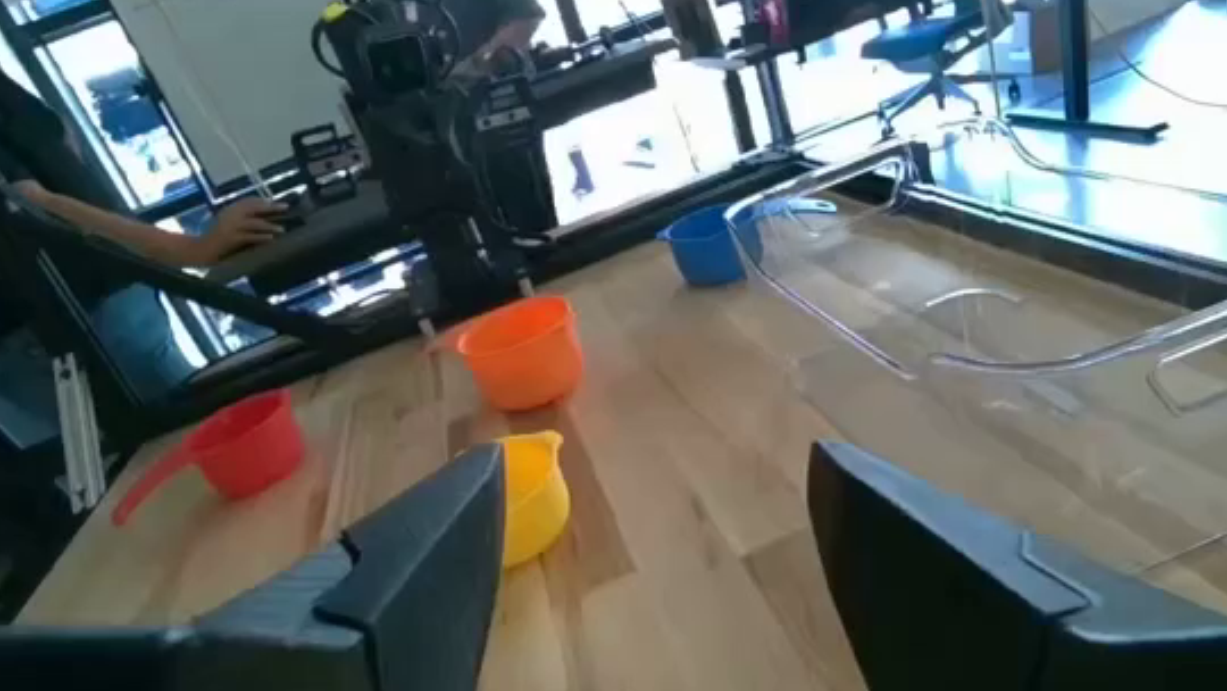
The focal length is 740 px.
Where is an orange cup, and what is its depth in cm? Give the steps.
Location: (507, 355)
Endpoints: (474, 375), (576, 335)
Apparent span = sqrt((576 - 474)**2 + (375 - 335)**2) = 110 px
True span ~ 7.5 cm
Depth = focal length * true span / apparent span = 740 * 7.5 / 110 = 50.5 cm
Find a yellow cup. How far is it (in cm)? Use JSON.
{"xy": [539, 501], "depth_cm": 36.8}
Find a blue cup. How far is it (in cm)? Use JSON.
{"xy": [705, 253], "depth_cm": 59.7}
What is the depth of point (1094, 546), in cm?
27.9
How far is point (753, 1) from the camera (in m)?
2.754
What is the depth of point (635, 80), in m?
1.143
